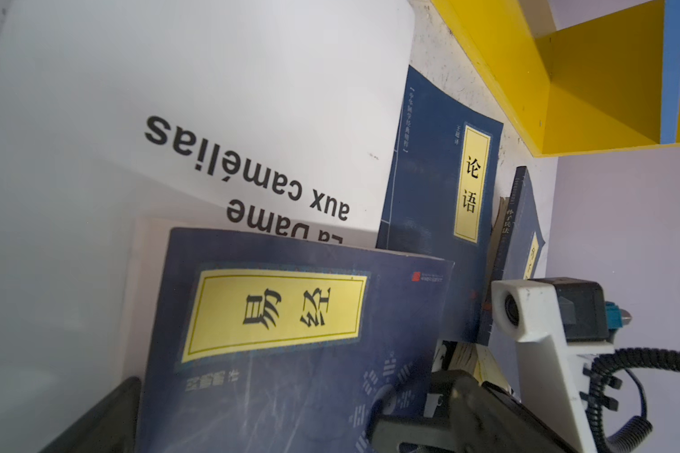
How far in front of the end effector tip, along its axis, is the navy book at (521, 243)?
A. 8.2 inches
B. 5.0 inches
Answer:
A
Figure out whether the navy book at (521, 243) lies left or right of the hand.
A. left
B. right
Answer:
B
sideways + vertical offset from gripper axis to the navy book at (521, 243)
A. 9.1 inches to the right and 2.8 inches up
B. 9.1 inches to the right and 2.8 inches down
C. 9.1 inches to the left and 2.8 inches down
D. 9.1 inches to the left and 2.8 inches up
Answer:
B
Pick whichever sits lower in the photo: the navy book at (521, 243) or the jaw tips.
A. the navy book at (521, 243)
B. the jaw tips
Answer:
B
